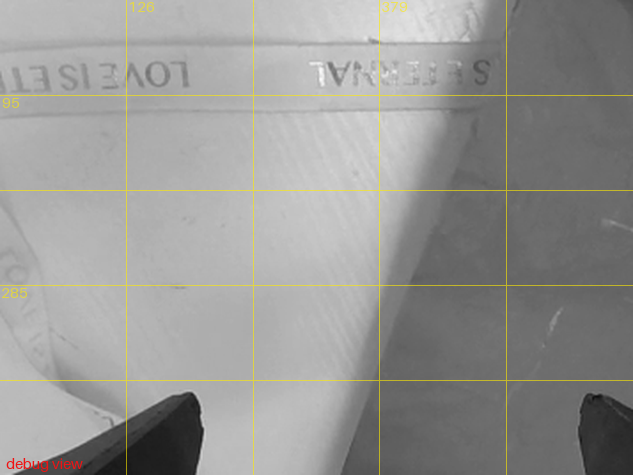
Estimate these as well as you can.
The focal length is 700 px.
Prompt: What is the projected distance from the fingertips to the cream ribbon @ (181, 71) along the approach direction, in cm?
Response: 16.2

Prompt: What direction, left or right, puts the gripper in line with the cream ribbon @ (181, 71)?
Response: left

